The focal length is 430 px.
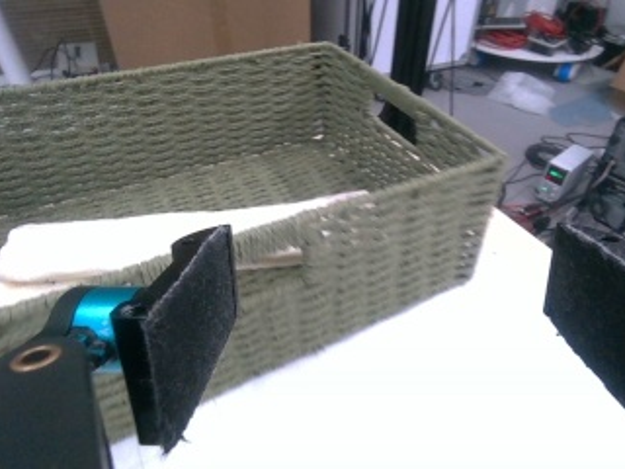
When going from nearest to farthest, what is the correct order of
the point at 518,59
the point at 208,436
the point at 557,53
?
the point at 208,436 < the point at 557,53 < the point at 518,59

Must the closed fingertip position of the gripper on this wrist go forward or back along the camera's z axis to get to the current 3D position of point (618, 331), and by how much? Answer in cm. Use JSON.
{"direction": "back", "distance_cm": 3.8}

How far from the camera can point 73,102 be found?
1.244 feet

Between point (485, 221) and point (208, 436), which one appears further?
point (485, 221)

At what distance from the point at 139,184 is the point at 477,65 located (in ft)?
8.506

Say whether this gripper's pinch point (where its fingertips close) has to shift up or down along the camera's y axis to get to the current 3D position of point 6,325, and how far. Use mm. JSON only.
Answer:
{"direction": "down", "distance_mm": 32}

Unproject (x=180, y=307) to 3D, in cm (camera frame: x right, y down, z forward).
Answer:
(-2.2, 1.3, 7.5)

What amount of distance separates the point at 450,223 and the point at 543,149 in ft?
5.863

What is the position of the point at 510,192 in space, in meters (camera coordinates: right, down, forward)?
(0.759, -0.161, 1.565)

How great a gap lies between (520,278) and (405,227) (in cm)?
15.1

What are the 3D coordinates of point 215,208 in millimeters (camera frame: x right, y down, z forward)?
(-93, -26, 421)

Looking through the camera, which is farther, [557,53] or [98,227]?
[557,53]

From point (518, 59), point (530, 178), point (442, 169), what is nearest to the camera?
point (442, 169)

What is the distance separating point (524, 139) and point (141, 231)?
193.6 centimetres

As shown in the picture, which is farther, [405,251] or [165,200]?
[165,200]

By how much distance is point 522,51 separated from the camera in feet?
7.725

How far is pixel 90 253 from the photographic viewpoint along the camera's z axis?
355 mm

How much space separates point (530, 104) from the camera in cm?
214.3

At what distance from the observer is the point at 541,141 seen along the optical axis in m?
1.860

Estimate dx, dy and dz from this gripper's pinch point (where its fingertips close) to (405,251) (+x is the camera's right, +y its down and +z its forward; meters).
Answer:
(0.045, 0.005, 0.174)

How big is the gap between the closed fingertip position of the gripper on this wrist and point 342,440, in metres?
0.188

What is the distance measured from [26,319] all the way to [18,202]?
27.1cm

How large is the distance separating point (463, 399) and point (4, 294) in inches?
13.20

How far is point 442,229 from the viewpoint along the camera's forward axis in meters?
0.291

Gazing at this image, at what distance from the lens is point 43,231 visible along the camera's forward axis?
359mm

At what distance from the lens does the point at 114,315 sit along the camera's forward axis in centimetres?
6.5

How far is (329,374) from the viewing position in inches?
11.46
